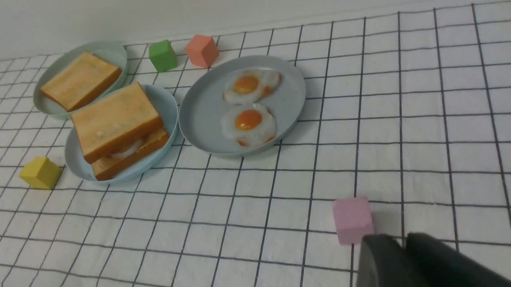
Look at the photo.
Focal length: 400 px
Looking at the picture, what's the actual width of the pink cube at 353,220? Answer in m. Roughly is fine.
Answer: Looks like 0.04 m.
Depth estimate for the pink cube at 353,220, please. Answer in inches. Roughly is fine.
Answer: Maybe 15 in.
